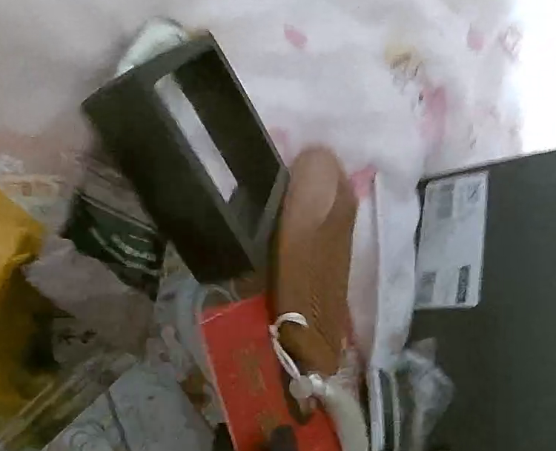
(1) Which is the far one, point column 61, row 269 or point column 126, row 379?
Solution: Point column 126, row 379.
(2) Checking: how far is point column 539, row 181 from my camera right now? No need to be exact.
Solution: Approximately 26 cm.
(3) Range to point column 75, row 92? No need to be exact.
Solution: Approximately 14 cm.
